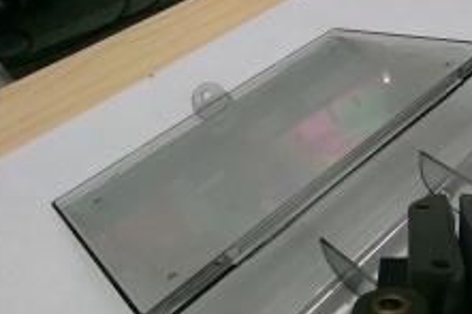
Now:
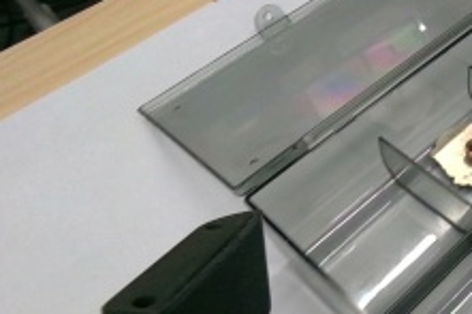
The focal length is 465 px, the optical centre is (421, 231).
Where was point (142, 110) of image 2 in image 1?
[55, 204]
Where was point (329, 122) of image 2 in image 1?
[258, 232]
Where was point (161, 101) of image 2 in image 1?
[77, 194]
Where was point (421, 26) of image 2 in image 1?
[372, 102]
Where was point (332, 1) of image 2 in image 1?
[277, 76]
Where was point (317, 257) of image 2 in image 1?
out of view
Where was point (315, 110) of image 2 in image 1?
[254, 199]
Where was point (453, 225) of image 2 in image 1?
out of view
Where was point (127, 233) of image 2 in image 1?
out of view
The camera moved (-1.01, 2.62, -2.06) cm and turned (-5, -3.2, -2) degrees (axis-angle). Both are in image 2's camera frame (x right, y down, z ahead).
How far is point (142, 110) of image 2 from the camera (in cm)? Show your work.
Same point in image 1: (55, 204)
Lens distortion: small
Without the rotation = (55, 204) rotated by (5, 3.2, 2) degrees = (94, 153)
Disparity in x = 94 - 142 = -48 px
Pixels from centre = 94 - 421 = -327 px
Depth = (focal length * move right - pixels from centre * move ahead) / disparity = (465 * (-1.01) - (-327) * (-2.06)) / (-48) = (-469.65 - 673.62) / (-48) = -1143.27 / (-48) = 23.8 cm
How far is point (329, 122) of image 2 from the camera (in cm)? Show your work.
Same point in image 1: (258, 232)
Lens distortion: small
Without the rotation = (258, 232) rotated by (5, 3.2, 2) degrees = (287, 186)
Disparity in y = 186 - 122 = 64 px
Pixels from centre = 186 - 231 = -45 px
Depth = (focal length * move down - pixels from centre * move ahead) / disparity = (465 * 2.62 - (-45) * (-2.06)) / 64 = (1218.3 - 92.7) / 64 = 1125.6 / 64 = 17.6 cm
